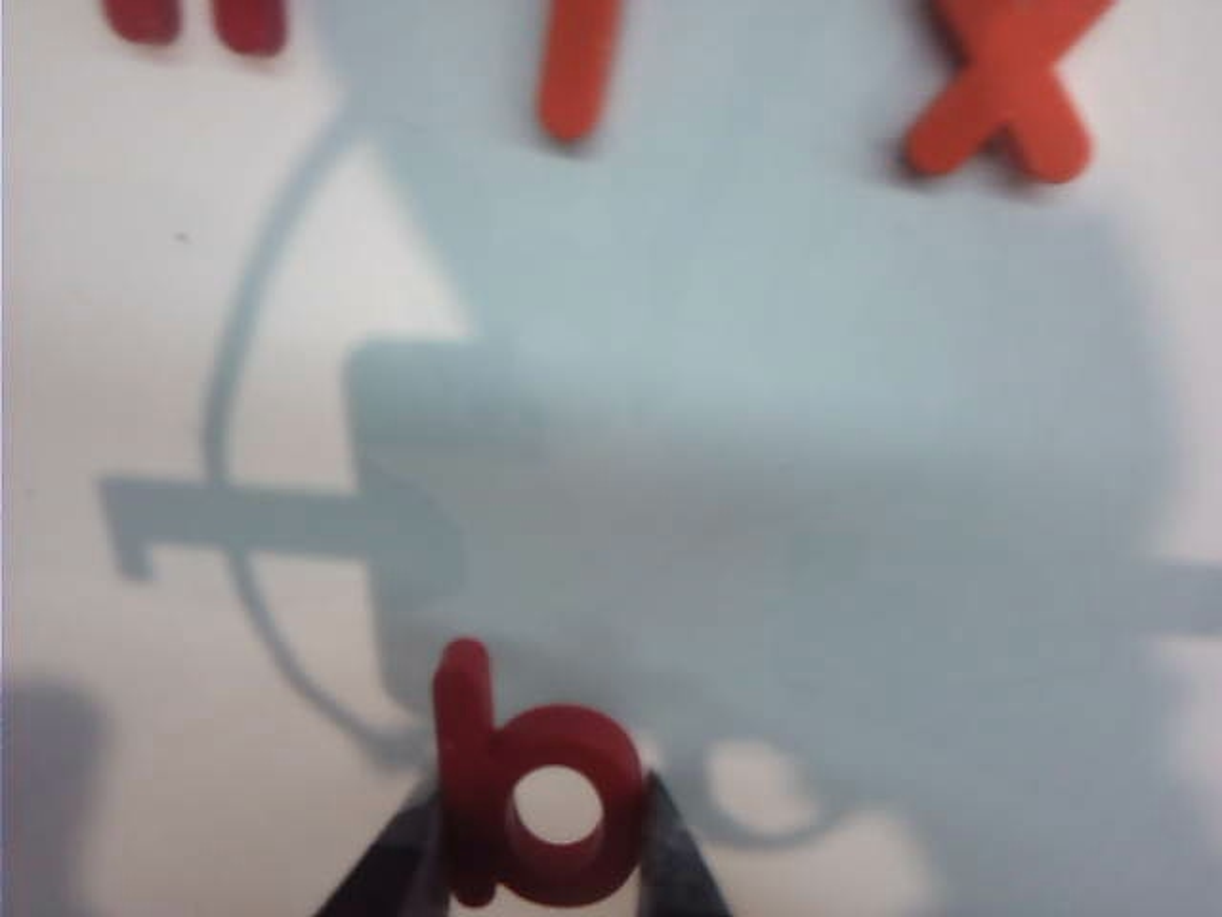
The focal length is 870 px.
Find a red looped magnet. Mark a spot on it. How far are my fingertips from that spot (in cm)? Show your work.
Where the fingertips would meet: at (540, 794), depth ≈ 9.6 cm
Red looped magnet: at (493, 851), depth ≈ 9.6 cm
Forward = object depth - fingertip depth = 9.6 - 9.6 = 0.0 cm
Right of the fingertips ≈ -0.5 cm
Down from the fingertips ≈ 0.7 cm
Total distance = sqrt(forward^2 + right^2 + down^2) = sqrt(0.0^2 + (-0.5)^2 + 0.7^2) = 0.9 cm
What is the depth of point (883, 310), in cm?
10.9
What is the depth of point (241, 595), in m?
0.138
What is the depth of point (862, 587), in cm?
12.4
